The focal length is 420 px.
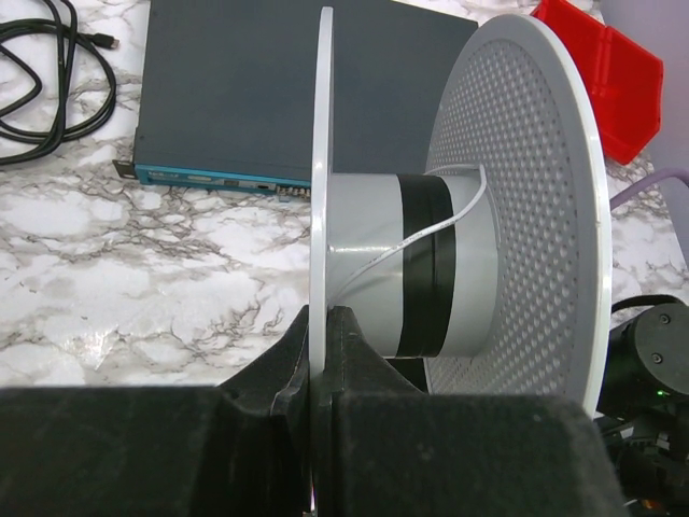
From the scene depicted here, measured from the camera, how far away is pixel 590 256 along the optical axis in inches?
3.79

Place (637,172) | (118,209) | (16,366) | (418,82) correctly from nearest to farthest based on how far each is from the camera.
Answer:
1. (16,366)
2. (118,209)
3. (418,82)
4. (637,172)

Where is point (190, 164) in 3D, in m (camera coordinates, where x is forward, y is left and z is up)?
(0.446, 0.167, 0.105)

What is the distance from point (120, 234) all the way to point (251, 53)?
0.259m

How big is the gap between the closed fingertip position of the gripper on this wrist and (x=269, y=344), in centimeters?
33.9

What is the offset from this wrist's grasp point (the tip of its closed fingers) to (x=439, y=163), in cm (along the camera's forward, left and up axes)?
(6.1, -5.2, 6.9)

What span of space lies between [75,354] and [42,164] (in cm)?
20.5

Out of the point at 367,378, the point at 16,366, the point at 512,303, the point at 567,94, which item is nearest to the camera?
the point at 367,378

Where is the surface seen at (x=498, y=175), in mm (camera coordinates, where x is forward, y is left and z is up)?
(144, -52, 30)

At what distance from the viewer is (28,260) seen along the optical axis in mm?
418

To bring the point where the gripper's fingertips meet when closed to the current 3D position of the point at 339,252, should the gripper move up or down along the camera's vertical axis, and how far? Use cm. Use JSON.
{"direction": "up", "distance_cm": 2.3}

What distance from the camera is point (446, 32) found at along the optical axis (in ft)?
1.970

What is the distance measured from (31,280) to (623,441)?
0.549m

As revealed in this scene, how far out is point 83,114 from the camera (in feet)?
1.526

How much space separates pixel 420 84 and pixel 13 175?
0.487 metres

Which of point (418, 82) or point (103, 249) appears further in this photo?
point (418, 82)

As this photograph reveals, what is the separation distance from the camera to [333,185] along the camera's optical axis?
158 millimetres

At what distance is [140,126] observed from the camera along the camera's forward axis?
0.439m

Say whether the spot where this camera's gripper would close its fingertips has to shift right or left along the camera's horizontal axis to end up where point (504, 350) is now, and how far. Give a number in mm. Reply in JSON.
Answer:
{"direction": "right", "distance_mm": 58}

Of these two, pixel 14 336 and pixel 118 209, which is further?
pixel 118 209

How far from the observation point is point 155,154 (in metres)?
0.437

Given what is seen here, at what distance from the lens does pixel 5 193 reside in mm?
426

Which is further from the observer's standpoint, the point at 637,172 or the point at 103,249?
the point at 637,172

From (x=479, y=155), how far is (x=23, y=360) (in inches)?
17.79

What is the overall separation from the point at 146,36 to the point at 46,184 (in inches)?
7.70

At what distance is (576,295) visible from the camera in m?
0.102

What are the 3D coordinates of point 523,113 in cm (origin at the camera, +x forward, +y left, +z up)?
(13.0, -5.5, 4.6)
